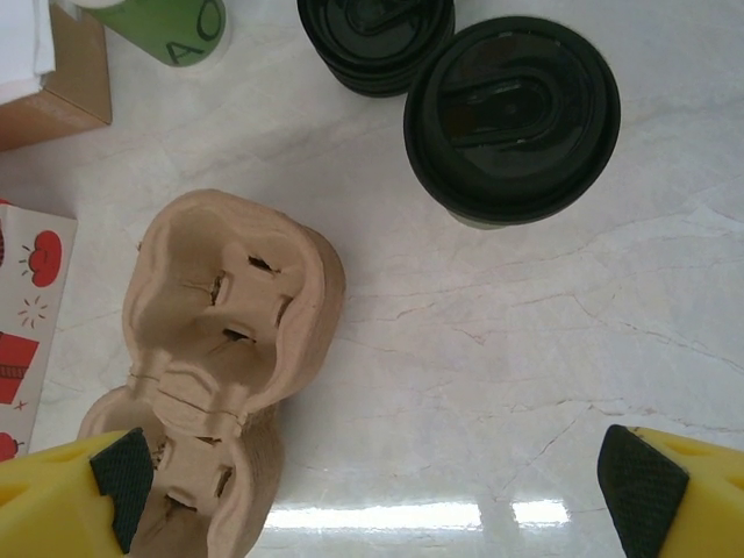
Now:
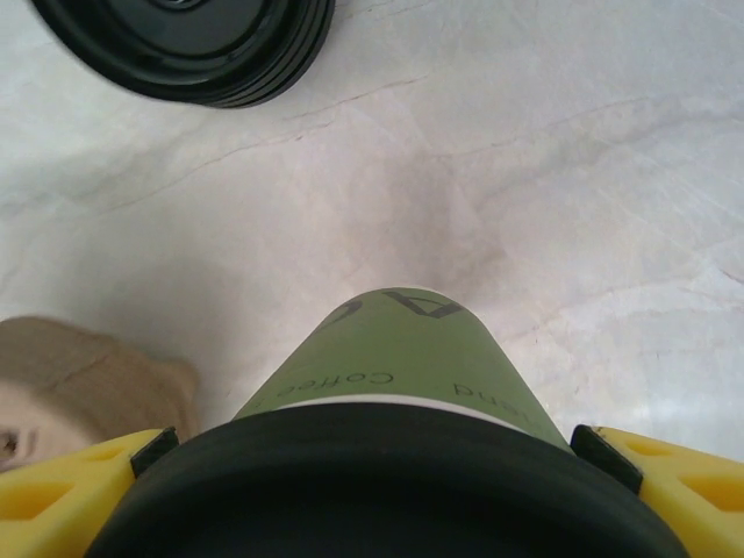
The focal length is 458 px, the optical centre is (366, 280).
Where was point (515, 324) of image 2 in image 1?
[565, 246]
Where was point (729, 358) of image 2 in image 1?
[726, 272]
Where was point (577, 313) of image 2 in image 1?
[609, 238]
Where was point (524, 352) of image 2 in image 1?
[573, 267]
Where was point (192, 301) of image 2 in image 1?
[333, 228]
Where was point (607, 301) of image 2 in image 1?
[630, 229]
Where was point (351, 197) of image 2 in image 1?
hidden
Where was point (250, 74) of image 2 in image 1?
[409, 63]
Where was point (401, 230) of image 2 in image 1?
hidden
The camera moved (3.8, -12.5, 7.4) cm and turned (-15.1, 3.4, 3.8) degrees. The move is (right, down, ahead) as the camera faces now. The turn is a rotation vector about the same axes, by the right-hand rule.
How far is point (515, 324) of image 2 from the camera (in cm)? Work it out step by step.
Same point in image 1: (565, 246)
Lens distortion: small
Without the rotation = (565, 246) rotated by (15.1, -3.4, -3.8) degrees = (537, 109)
Parallax in y = 109 - 324 = -215 px
Pixels from centre = 109 - 280 = -171 px
Depth = (focal length × move down - pixels from centre × move ahead) / parallax = (458 × (-12.5) - (-171) × 7.4) / (-215) = (-5725 - (-1265.4)) / (-215) = -4459.6 / (-215) = 20.7 cm
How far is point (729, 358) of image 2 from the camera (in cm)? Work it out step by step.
Same point in image 1: (726, 272)
Lens distortion: small
Without the rotation = (726, 272) rotated by (15.1, -3.4, -3.8) degrees = (694, 127)
Parallax in y = 127 - 358 = -231 px
Pixels from centre = 127 - 280 = -153 px
Depth = (focal length × move down - pixels from centre × move ahead) / parallax = (458 × (-12.5) - (-153) × 7.4) / (-231) = (-5725 - (-1132.2)) / (-231) = -4592.8 / (-231) = 19.9 cm
